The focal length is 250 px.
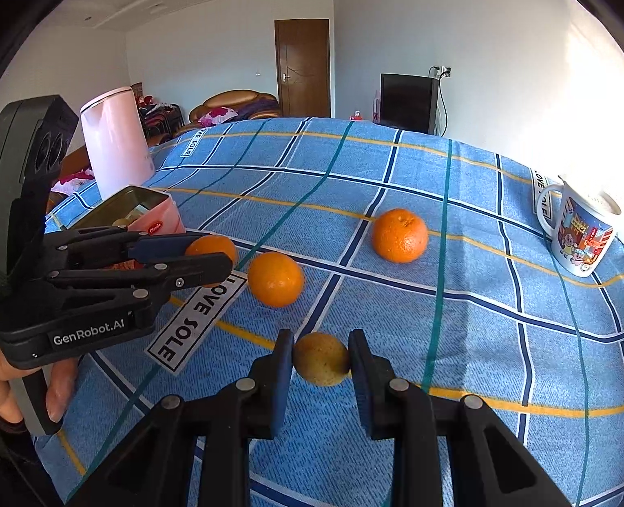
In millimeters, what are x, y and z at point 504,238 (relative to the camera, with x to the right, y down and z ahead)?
(212, -22, 217)

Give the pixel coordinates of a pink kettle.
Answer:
(114, 142)

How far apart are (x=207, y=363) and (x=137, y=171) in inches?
17.68

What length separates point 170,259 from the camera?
0.119 m

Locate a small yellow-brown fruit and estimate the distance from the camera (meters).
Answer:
[321,359], 0.099 meters

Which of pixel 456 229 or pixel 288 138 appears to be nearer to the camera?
pixel 456 229

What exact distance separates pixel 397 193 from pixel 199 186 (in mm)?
279

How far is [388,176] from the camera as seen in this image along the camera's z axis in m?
0.303

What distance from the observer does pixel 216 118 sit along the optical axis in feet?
9.525

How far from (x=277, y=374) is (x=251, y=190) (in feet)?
0.890

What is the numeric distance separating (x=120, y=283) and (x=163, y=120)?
411.1 centimetres

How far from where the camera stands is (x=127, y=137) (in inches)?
13.60

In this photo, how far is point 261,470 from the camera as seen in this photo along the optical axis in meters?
0.086

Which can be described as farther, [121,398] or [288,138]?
[288,138]

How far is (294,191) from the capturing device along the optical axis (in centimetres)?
30.0

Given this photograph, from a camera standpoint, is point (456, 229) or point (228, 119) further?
point (228, 119)

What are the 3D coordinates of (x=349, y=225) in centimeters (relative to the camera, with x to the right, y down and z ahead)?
(3.6, -2.8, 24.1)

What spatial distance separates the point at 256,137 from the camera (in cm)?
39.3

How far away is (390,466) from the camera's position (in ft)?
0.272
